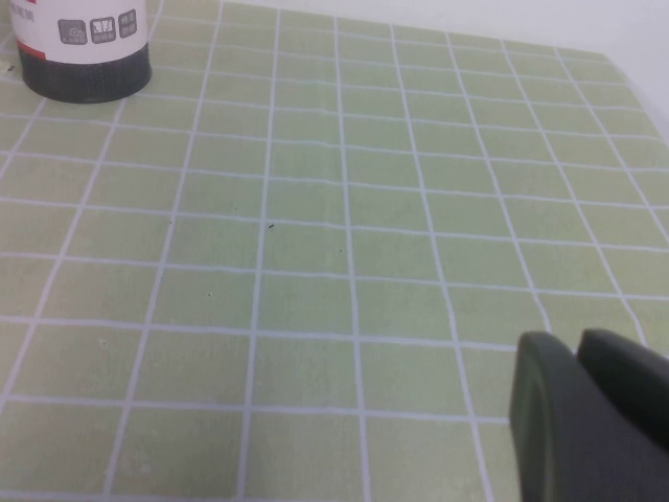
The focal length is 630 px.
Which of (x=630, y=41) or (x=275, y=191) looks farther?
(x=630, y=41)

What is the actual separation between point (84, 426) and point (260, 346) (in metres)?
0.080

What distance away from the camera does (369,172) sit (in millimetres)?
413

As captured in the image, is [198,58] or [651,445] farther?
[198,58]

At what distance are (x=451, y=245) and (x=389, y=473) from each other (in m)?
0.155

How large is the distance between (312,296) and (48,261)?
13.1 centimetres

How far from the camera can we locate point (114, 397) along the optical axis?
0.860 ft

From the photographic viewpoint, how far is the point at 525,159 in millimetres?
450

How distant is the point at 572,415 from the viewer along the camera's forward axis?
3.46 inches

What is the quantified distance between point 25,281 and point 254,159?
160 millimetres

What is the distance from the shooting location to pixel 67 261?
0.318 meters

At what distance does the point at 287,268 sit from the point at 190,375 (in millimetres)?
84

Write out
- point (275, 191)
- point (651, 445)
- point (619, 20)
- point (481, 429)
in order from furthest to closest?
point (619, 20) → point (275, 191) → point (481, 429) → point (651, 445)

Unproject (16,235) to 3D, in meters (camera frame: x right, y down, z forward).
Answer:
(-0.162, -0.015, 0.328)

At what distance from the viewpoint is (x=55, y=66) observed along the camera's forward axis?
410mm

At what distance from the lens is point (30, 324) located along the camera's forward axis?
0.286m

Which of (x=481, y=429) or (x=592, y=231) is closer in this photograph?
(x=481, y=429)

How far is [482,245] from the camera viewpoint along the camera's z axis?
37.0 cm

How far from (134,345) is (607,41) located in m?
0.526

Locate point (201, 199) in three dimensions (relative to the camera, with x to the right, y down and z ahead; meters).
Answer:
(-0.076, -0.038, 0.369)

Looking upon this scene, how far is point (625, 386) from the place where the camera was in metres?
0.095

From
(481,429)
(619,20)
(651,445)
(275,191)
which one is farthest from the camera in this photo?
(619,20)

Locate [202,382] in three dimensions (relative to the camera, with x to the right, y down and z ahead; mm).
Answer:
(-56, 51, 273)
